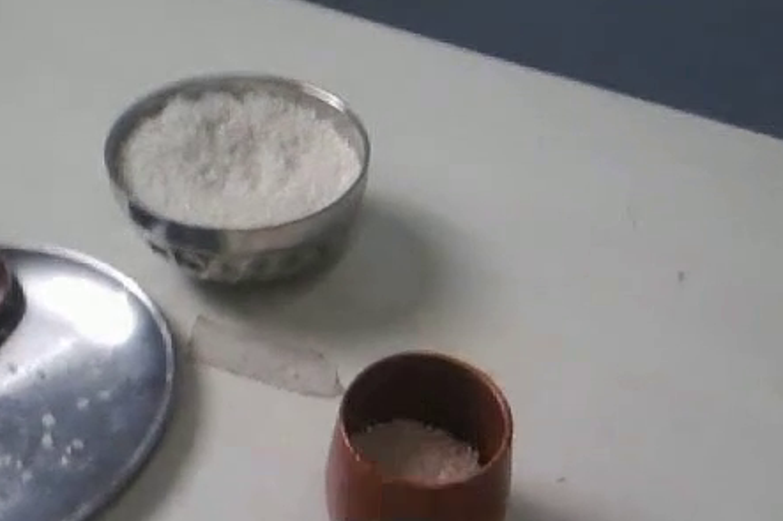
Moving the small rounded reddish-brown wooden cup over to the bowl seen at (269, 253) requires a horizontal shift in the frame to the left.
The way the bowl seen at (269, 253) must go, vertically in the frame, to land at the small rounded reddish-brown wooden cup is down.
